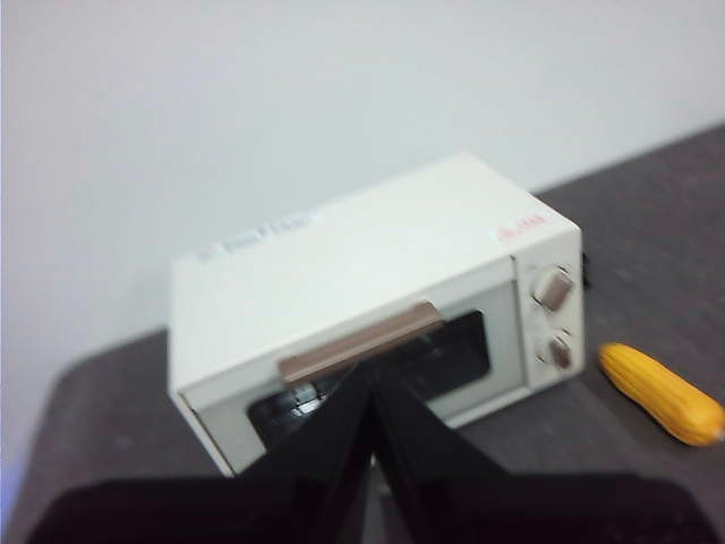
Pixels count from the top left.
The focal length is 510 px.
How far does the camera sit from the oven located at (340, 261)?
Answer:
approximately 47.7 cm
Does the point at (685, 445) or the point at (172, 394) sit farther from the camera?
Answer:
the point at (685, 445)
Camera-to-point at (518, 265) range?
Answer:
approximately 43.2 cm
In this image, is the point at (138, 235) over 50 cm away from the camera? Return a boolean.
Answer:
true
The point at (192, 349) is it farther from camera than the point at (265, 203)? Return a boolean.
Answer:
false
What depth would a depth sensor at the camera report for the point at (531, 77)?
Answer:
approximately 78.4 cm
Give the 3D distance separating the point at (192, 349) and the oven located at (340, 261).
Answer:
approximately 15.0 cm
